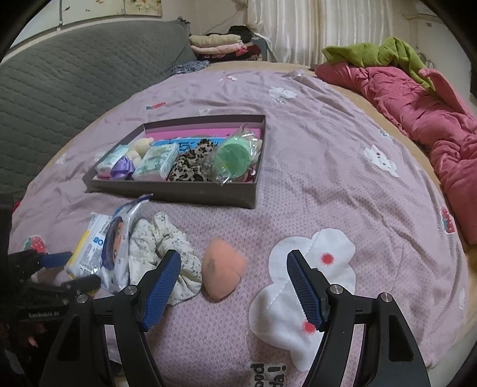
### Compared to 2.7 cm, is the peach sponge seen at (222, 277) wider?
Yes

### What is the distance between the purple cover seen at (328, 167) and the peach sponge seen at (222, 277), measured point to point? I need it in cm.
22.3 cm

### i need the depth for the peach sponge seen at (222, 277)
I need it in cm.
13.9 cm

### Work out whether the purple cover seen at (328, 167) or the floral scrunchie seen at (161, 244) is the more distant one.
The purple cover

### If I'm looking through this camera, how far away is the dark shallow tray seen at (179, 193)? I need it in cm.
21.2 cm

